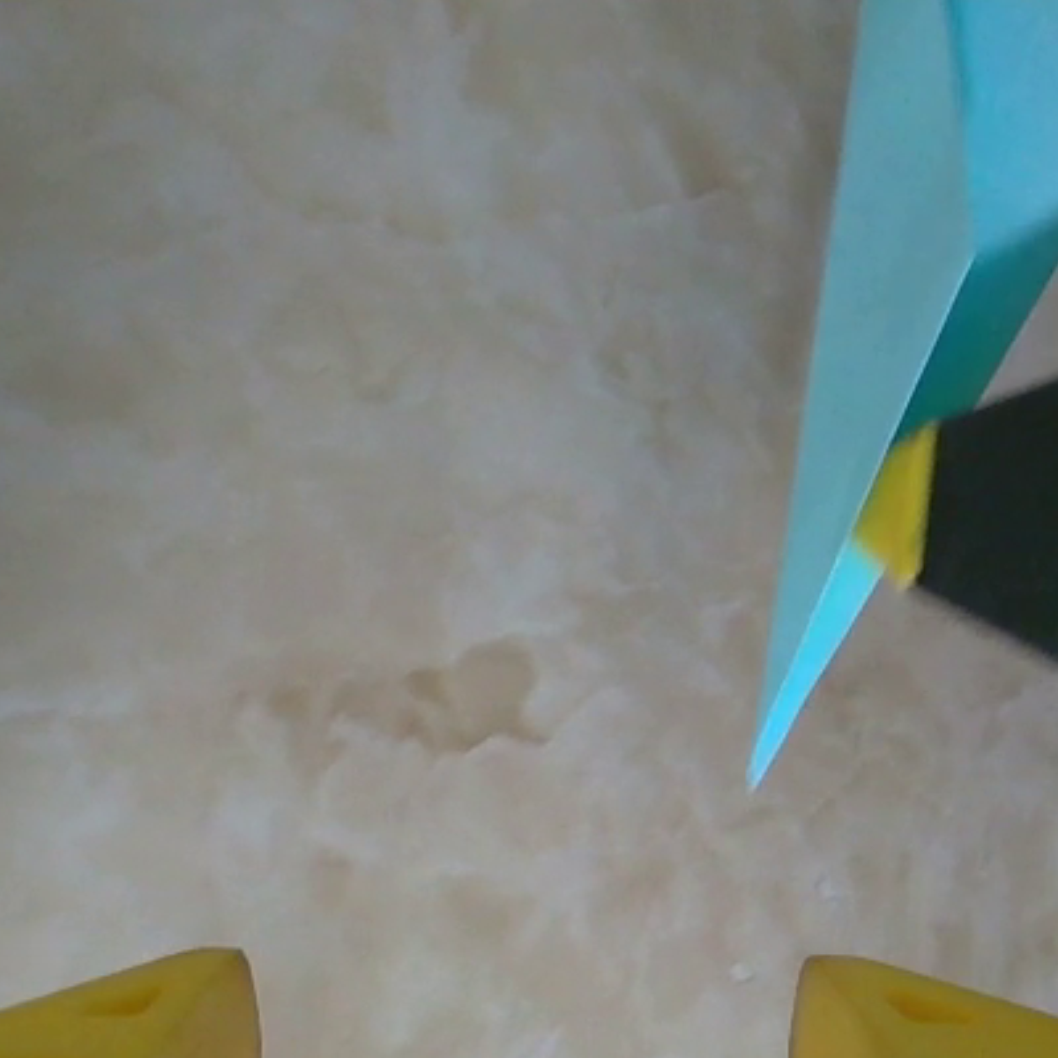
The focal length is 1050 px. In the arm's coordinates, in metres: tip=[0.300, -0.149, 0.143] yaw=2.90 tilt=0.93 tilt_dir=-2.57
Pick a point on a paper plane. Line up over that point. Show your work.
Paper plane: at (972, 167)
Where the gripper would land: (43, 899)
Offset right in the picture ≈ 0.128 m
Offset up in the picture ≈ 0.144 m
Picture right, in the arm's axes = (cos(yaw), sin(yaw)) = (cos(2.90), sin(2.90)) = (-0.971, 0.239)
Picture up, in the arm's axes = (-sin(yaw), cos(yaw)) = (-0.239, -0.971)
Move = offset right × picture right + offset up × picture up = 0.128 × (-0.971, 0.239) + 0.144 × (-0.239, -0.971) = (-0.159, -0.109) m
Target = tip + move = (0.300, -0.149) + (-0.159, -0.109) = (0.141, -0.258) m
Distance to move = √((-0.159)² + (-0.109)²) = 0.193 m
Lined up before the move (within 0.02 m)? 0.193 ≥ 0.02, so no
